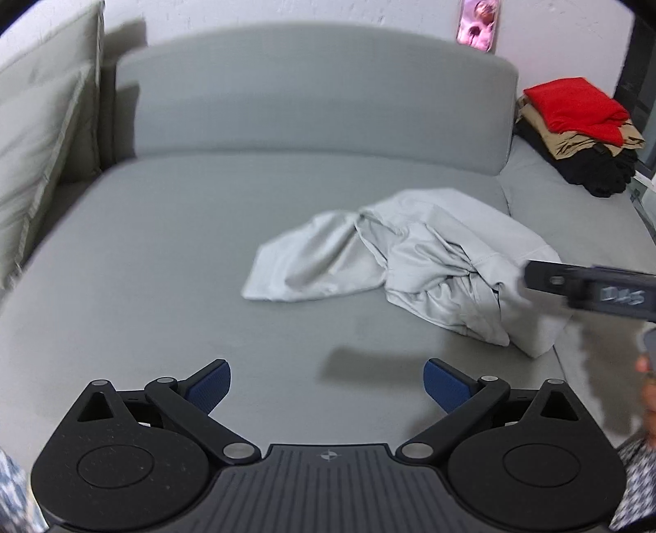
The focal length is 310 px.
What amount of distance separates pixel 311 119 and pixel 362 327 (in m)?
0.390

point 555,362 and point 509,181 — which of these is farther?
point 509,181

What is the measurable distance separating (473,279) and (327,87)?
15.84 inches

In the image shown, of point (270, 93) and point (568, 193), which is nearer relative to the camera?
point (568, 193)

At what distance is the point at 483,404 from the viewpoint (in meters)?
0.076

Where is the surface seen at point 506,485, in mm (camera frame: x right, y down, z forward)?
(34, 38, 43)

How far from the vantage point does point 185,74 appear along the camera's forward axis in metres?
0.431

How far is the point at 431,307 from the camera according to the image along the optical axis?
0.300 meters

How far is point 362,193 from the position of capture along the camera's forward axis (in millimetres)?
413

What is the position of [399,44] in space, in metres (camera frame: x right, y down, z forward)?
(0.114, -0.422, 0.396)

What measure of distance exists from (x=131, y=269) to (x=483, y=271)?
386mm

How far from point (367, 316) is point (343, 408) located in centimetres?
9.5

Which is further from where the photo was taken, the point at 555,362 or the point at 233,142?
the point at 233,142

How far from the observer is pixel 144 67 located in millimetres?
416

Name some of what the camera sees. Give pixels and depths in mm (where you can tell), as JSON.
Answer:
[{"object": "phone", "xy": [477, 22]}, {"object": "grey sofa seat", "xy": [163, 254], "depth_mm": 331}, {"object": "backrest", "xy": [320, 98], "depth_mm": 457}, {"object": "crumpled light grey garment", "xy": [414, 274], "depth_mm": 306}]

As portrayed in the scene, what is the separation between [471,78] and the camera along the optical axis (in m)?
0.412

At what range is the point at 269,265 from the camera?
324mm

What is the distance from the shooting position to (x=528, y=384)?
0.249m
